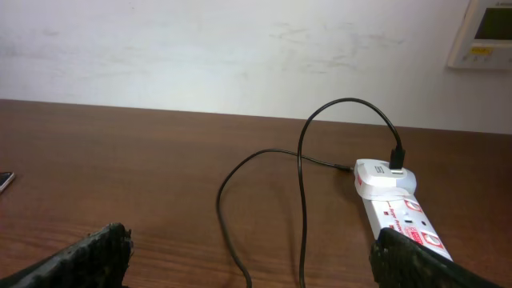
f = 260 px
Estimate the distance from the fingertips to the strip located at x=404, y=222.
A) 278 millimeters
B) 1062 millimeters
C) 435 millimeters
D) 679 millimeters
A
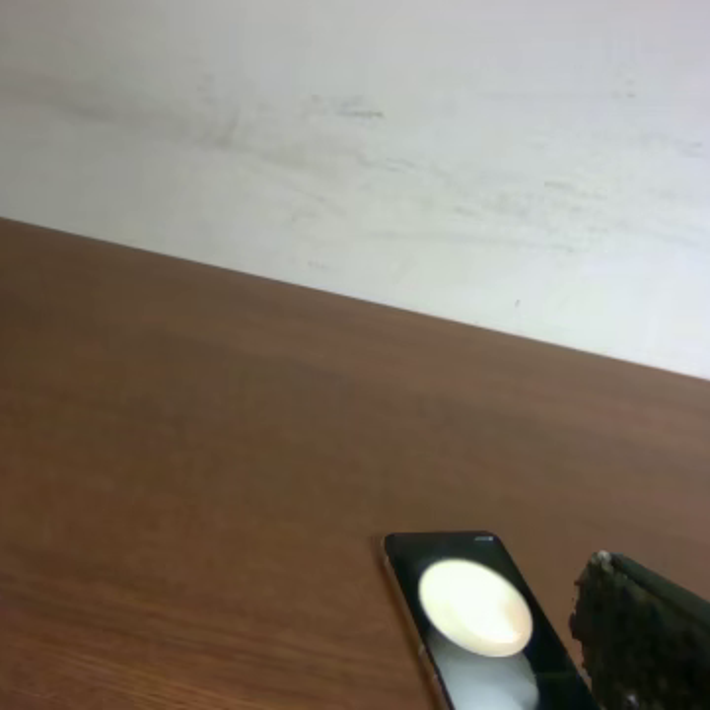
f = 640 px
Estimate the distance from the fingertips to the phone.
A) 30 millimeters
B) 250 millimeters
C) 61 millimeters
D) 124 millimeters
B
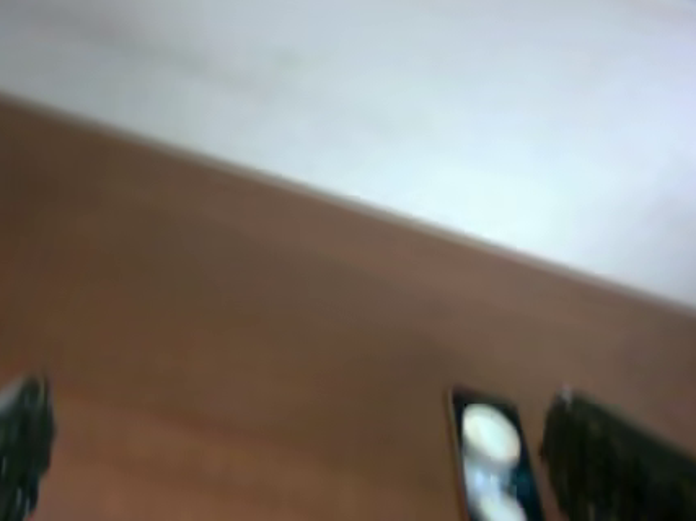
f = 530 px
Estimate the distance from the fingertips to the phone.
A) 112 millimeters
B) 840 millimeters
C) 429 millimeters
D) 219 millimeters
C
